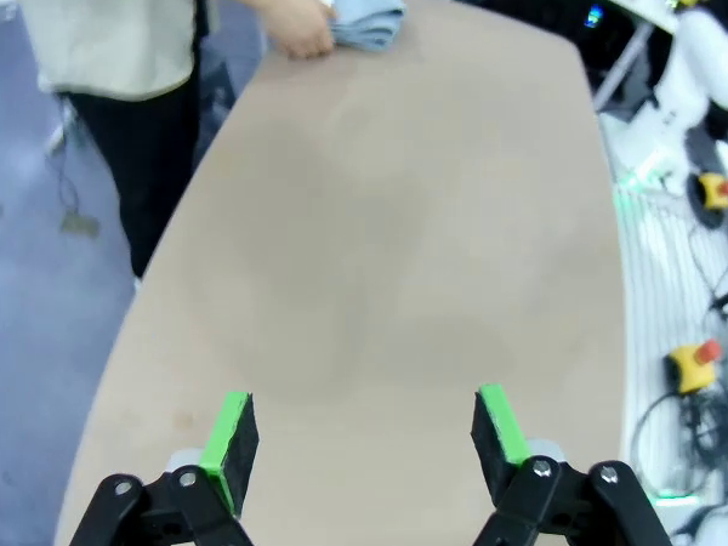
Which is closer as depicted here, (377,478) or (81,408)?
(377,478)

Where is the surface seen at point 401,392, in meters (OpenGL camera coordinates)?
(0.038, -0.123, -0.440)

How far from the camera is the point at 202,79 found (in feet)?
4.078

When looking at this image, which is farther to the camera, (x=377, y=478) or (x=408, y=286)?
(x=408, y=286)

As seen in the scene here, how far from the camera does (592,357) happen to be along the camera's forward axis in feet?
1.607

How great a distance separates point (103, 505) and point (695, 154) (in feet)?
4.466

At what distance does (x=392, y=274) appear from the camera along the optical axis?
500mm

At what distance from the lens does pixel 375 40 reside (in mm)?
690

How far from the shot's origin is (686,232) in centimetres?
81.5

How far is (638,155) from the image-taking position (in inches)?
31.78

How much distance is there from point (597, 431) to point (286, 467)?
0.356 metres

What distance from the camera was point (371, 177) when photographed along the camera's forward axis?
561 millimetres

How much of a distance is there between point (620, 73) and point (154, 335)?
2.235 meters

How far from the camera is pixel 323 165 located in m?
0.561

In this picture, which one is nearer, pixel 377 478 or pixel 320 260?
pixel 377 478

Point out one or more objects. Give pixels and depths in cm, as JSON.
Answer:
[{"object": "towels", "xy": [368, 13], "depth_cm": 69.2}]

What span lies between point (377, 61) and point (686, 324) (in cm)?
76.3

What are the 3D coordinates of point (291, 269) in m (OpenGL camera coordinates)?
(-0.080, 0.004, -0.486)
